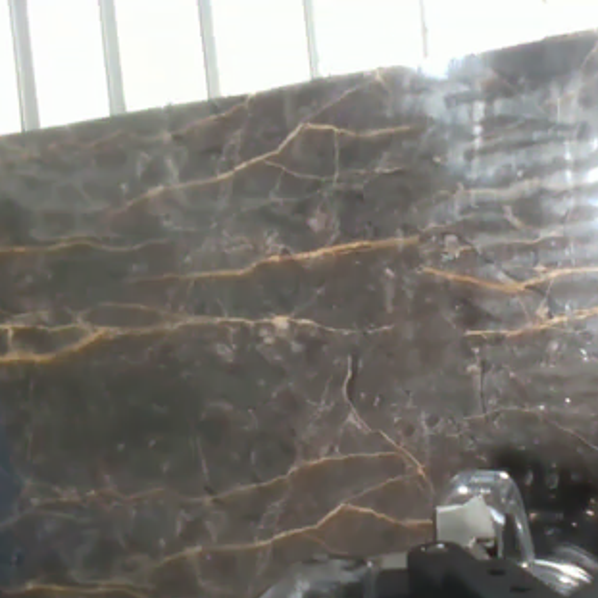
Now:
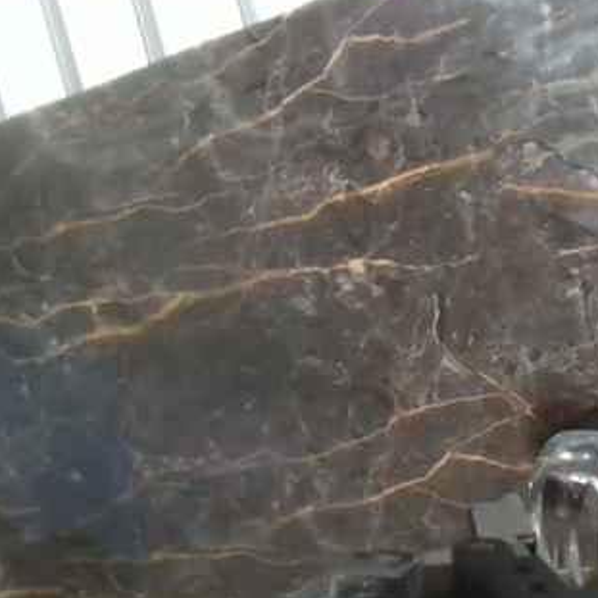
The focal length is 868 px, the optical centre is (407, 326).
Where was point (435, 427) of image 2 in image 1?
[332, 478]
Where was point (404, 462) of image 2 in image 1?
[298, 509]
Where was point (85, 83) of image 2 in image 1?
[43, 123]
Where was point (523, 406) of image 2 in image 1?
[416, 466]
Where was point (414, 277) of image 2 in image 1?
[332, 339]
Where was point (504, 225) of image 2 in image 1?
[420, 303]
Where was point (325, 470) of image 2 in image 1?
[220, 511]
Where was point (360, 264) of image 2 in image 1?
[284, 321]
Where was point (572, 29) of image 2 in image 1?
[497, 149]
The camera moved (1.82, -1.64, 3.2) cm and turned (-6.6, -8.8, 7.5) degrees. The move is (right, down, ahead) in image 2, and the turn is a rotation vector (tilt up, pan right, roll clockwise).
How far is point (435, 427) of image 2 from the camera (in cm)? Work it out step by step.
In image 1: (332, 478)
Lens distortion: small
With the camera's turn undone = (332, 478) rotated by (6.6, 8.8, -7.5) degrees = (479, 376)
Disparity in y = 376 - 427 = -51 px
Pixels from centre = 376 - 326 = 50 px
Depth = (focal length · move down - pixels from centre · move ahead) / disparity = (868 · (-1.64) - 50 · 3.2) / (-51) = (-1423.52 - 160) / (-51) = -1583.52 / (-51) = 31.0 cm
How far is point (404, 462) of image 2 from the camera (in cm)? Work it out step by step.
In image 1: (298, 509)
Lens distortion: small
With the camera's turn undone = (298, 509) rotated by (6.6, 8.8, -7.5) degrees = (450, 410)
Disparity in y = 410 - 462 = -52 px
Pixels from centre = 410 - 326 = 84 px
Depth = (focal length · move down - pixels from centre · move ahead) / disparity = (868 · (-1.64) - 84 · 3.2) / (-52) = (-1423.52 - 268.8) / (-52) = -1692.32 / (-52) = 32.5 cm
